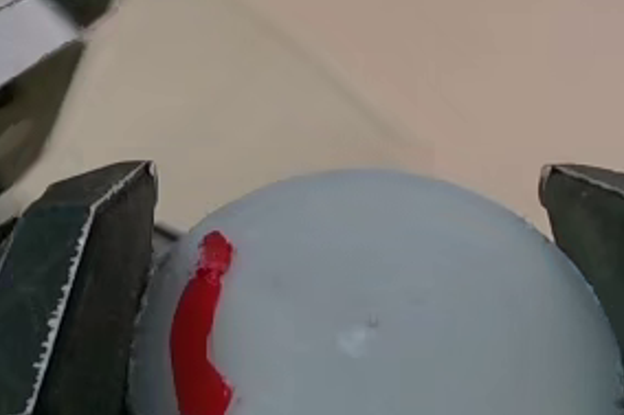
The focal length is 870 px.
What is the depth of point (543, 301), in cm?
8.3
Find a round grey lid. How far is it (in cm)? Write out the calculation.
Location: (374, 380)
Opposite edges: (132, 372), (620, 372)
Size in the image = 620 - 132 = 488 px
Actual size: about 4.4 cm
Distance from the camera = focal length * actual size / size in the image = 870 * 4.4 / 488 = 7.8 cm
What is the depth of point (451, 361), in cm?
7.8
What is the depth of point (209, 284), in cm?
8.5
